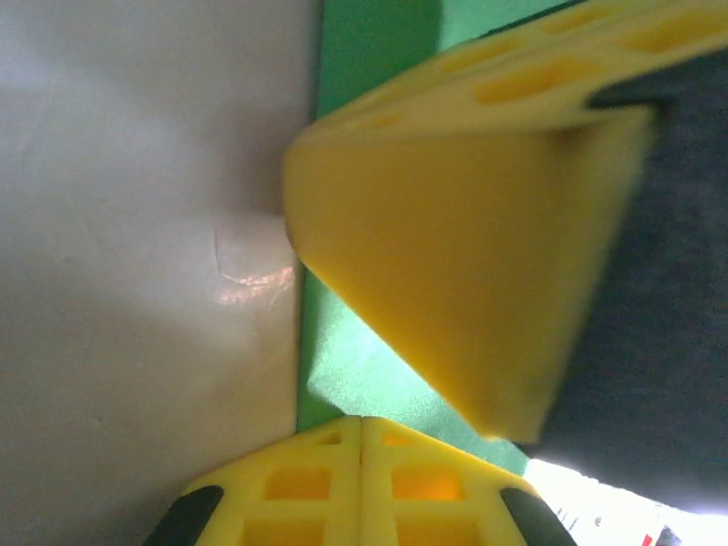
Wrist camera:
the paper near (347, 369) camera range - 3.4 inches
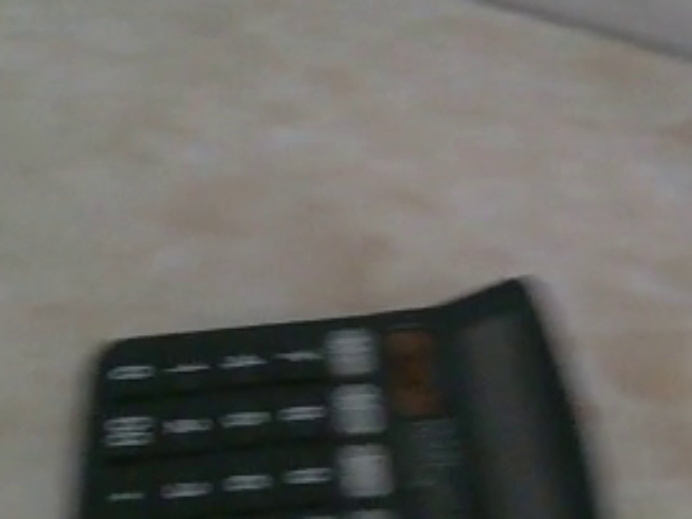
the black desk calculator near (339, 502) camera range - 10.9 inches
